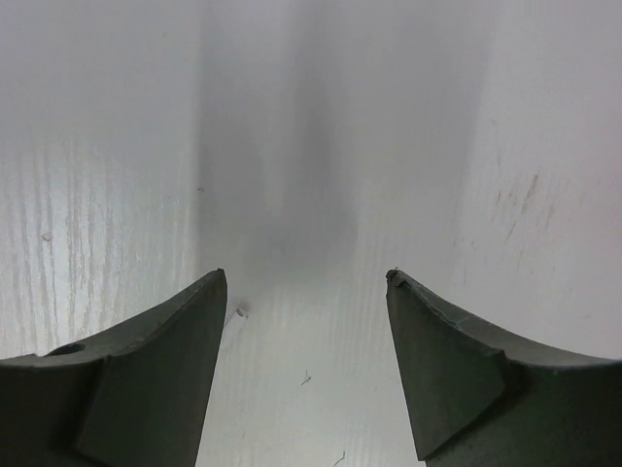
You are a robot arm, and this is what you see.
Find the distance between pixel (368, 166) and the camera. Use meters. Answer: around 0.174 meters
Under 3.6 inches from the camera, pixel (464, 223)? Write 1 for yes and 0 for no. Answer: 0
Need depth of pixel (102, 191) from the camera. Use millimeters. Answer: around 147 millimeters
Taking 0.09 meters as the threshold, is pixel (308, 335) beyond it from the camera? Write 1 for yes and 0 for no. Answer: 1
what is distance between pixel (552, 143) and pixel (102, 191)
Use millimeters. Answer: around 217 millimeters
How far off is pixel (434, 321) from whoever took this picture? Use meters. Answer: around 0.093 meters
